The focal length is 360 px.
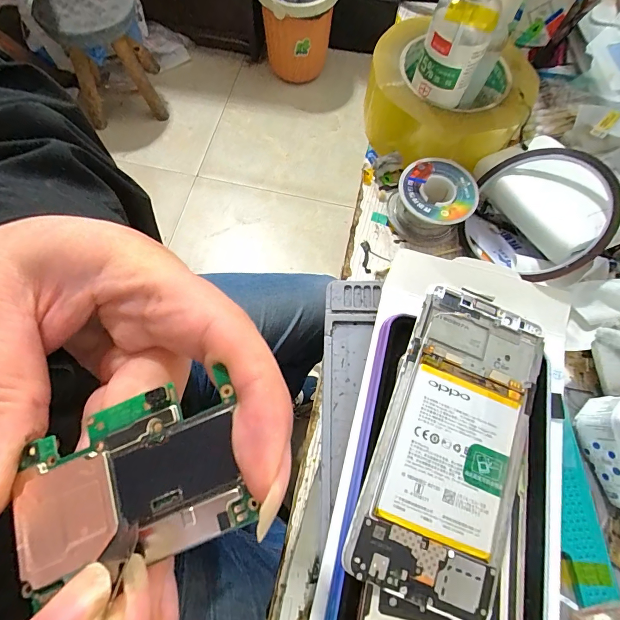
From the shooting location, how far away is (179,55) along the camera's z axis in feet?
4.41

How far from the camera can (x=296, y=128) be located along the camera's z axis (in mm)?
1303

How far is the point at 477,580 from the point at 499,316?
0.439 feet

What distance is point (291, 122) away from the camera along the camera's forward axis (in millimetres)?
1308

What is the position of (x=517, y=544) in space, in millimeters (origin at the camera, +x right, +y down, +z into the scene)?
(104, 117, 177)

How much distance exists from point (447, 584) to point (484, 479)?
0.05 metres

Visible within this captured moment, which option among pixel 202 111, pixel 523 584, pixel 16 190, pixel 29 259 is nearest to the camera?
pixel 29 259

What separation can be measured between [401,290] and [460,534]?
13.8 cm

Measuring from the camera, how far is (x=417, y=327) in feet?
0.65

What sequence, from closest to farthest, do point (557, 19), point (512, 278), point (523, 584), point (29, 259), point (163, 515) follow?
point (163, 515)
point (29, 259)
point (523, 584)
point (512, 278)
point (557, 19)

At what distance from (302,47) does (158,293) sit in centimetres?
146.9

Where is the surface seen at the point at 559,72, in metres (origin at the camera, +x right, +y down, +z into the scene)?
(0.220, -0.209, 0.314)

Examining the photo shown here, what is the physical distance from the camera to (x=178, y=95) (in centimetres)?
130.7

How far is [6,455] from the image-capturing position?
93 mm

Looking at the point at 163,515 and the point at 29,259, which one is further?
the point at 29,259

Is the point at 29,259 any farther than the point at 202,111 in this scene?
No

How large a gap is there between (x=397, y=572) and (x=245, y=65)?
165.7 cm

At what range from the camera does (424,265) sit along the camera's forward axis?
235 mm

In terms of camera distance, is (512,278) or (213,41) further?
(213,41)

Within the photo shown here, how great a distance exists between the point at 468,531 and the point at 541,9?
0.38 meters

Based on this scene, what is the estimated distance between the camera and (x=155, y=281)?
0.10 m

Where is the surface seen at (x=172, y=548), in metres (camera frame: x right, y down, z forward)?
(-0.033, 0.057, 0.085)

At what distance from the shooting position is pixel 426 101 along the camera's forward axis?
0.845ft
